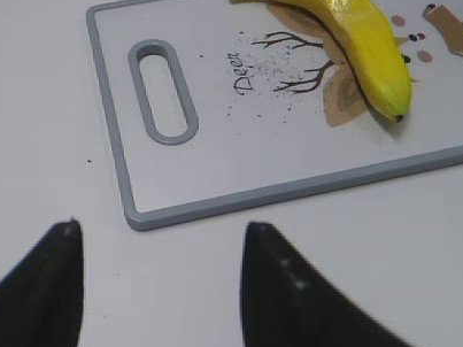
- fingers to the banana near <350, 30> forward along the gripper's pointing direction: 13.1in
- the banana near <350, 30> lateral side relative to the gripper: right
- the board near <241, 167> separation from fingertips: 11.1in
